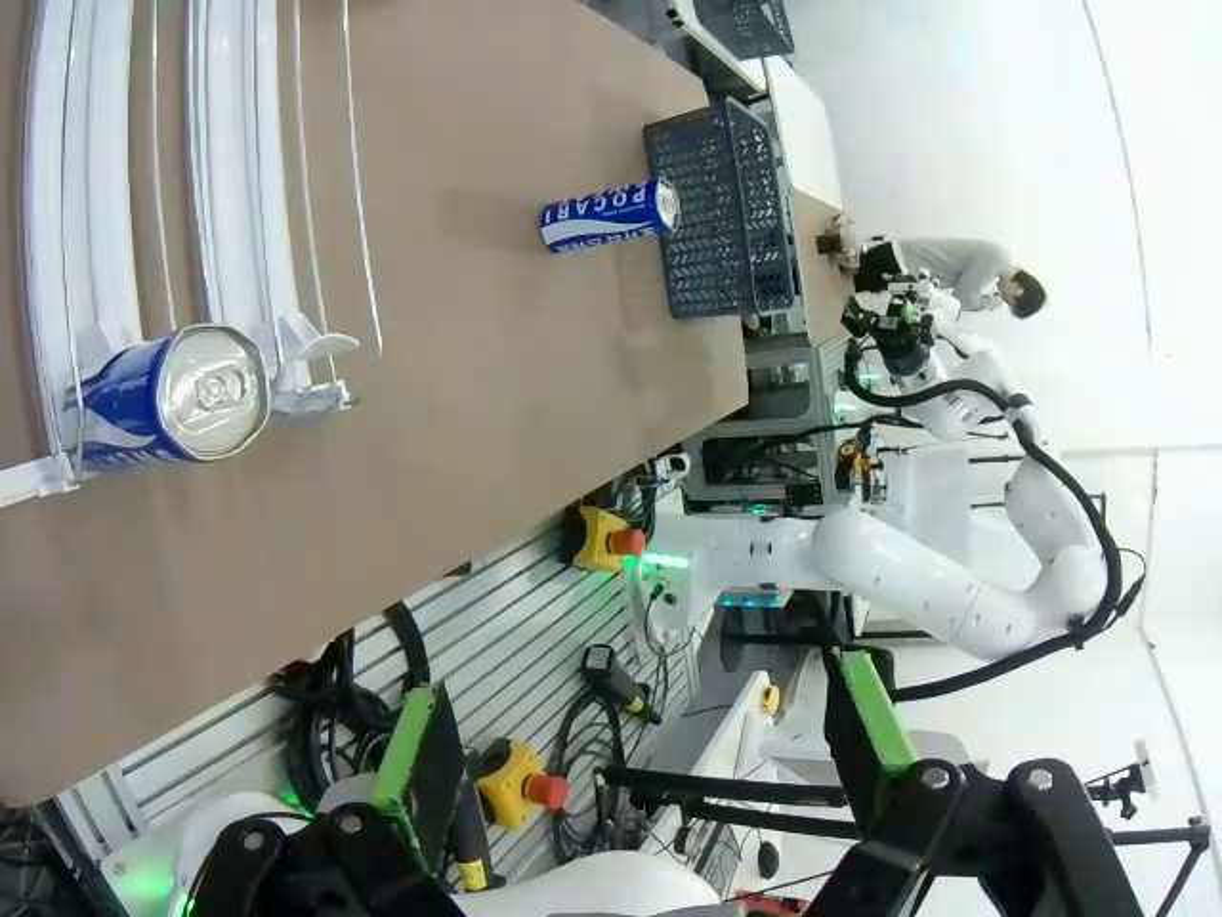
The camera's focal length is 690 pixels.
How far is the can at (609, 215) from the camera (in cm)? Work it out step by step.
Physical span ≈ 5.0 cm
Edges: (604, 191), (615, 242)
Span in the image = √((615 - 604)² + (242 - 191)²) = 52 px
Depth = focal length × physical span / span in the image = 690 × 5.0 / 52 = 66.3 cm
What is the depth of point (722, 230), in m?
0.840
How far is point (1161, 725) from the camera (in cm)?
227.9
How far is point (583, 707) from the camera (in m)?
0.946
